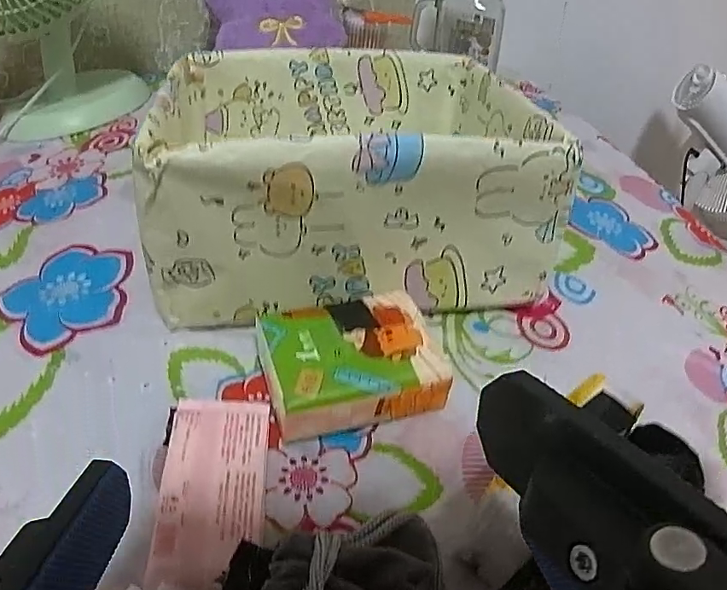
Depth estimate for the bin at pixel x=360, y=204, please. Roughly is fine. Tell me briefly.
Depth: 21 cm.
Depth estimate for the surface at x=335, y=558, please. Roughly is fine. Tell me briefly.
Depth: 14 cm.
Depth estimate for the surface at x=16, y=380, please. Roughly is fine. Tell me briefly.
Depth: 21 cm.
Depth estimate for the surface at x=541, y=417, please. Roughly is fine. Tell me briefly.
Depth: 8 cm.
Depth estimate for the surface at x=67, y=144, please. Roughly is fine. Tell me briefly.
Depth: 42 cm.
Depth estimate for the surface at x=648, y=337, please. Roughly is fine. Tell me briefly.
Depth: 27 cm.
